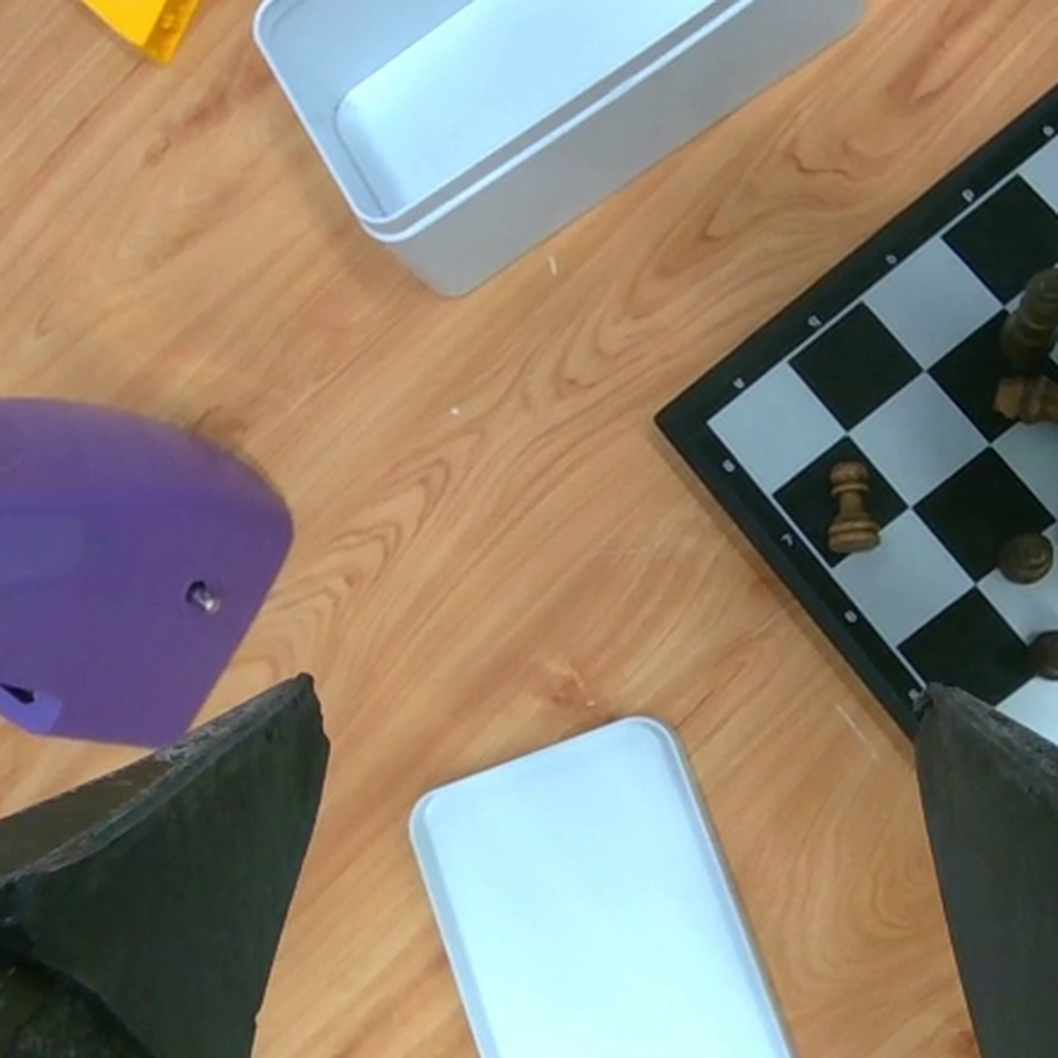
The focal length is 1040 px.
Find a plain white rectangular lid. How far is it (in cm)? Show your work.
Location: (616, 958)
Edge pixels: (470, 1023), (745, 925)
Apparent size = √((745 - 470)² + (1023 - 925)²) = 292 px
Physical size ≈ 10.2 cm
Depth = focal length · physical size / apparent size = 1040 · 10.2 / 292 = 36.3 cm
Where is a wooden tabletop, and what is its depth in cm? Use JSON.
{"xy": [554, 477], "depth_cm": 37.4}
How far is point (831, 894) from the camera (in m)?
0.340
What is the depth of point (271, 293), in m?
0.407
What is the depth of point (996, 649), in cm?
32.0
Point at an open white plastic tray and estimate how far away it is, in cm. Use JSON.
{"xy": [602, 180], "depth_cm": 36.7}
